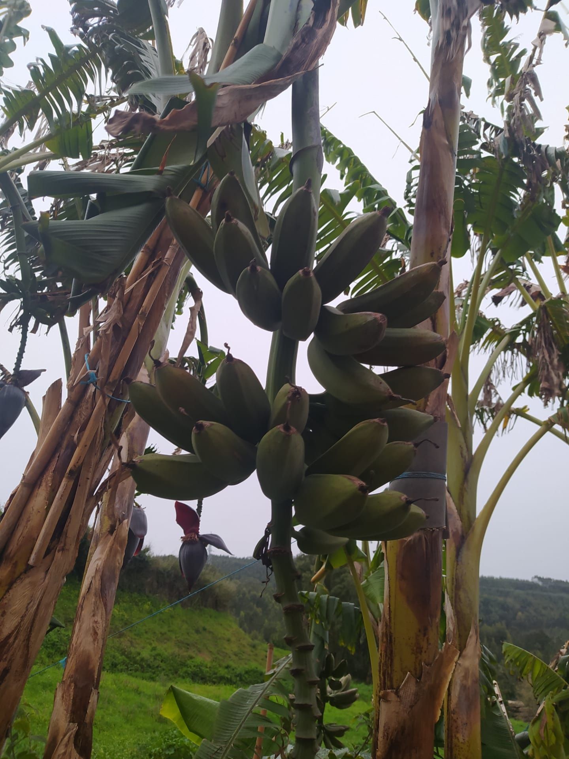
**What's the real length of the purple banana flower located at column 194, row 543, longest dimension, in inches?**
My estimate is 10.5 inches.

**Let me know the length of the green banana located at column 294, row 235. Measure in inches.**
6.7 inches or so.

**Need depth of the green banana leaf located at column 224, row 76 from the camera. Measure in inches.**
Maybe 41.2 inches.

